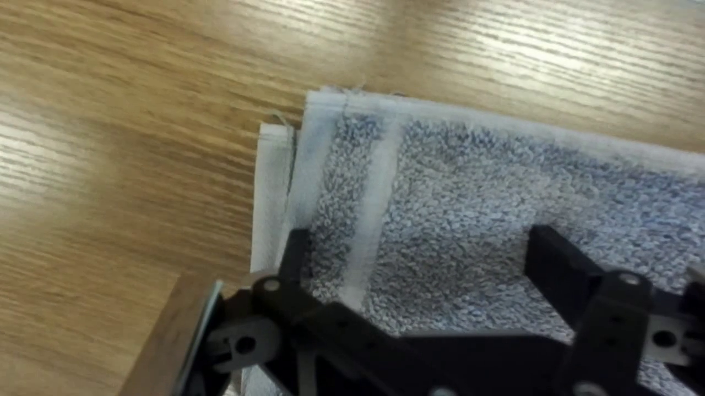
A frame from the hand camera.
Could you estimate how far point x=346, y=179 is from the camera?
approx. 157 mm
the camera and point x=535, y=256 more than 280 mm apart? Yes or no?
no
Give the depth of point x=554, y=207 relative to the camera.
approx. 156 mm
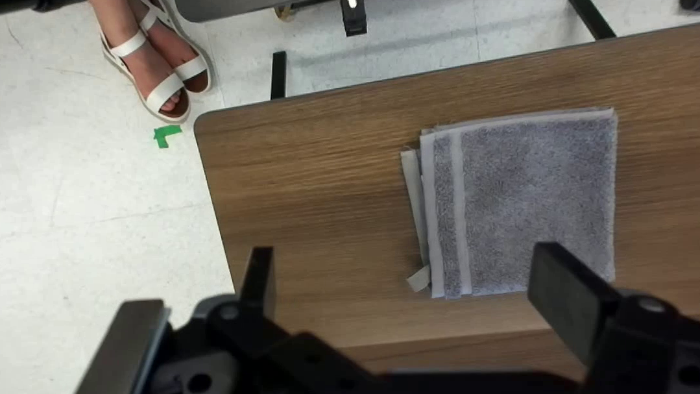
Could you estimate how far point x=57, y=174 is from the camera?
approx. 1277 mm
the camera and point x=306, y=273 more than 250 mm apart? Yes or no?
yes
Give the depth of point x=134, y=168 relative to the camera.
approx. 1258 mm
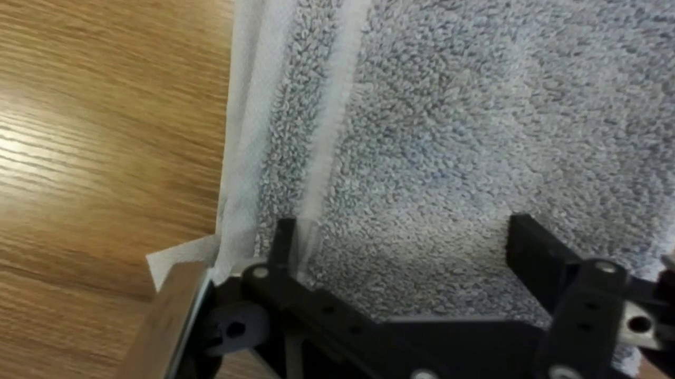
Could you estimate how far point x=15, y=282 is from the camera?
approx. 182 mm
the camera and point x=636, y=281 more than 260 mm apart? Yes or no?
no
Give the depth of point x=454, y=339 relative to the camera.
approx. 89 mm
